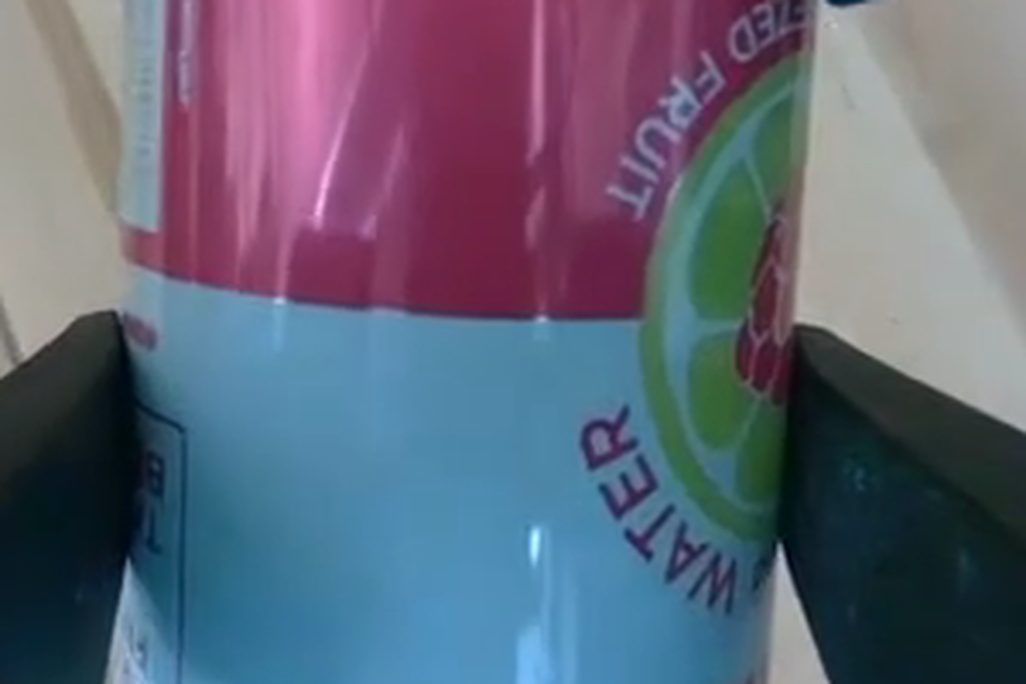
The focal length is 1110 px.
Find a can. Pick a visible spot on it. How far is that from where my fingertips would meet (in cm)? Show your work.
Where the fingertips would meet: pixel (461, 379), depth ≈ 11.0 cm
Can: pixel (473, 5), depth ≈ 8.0 cm
Ahead = object depth - fingertip depth = 8.0 - 11.0 = -3.0 cm
Right of the fingertips ≈ -0.2 cm
Down from the fingertips ≈ -3.2 cm
Total distance = √(ahead² + right² + down²) = √((-3.0)² + (-0.2)² + (-3.2)²) = 4.4 cm
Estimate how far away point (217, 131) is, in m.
0.087
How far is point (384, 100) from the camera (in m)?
0.082
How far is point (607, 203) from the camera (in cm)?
8.2
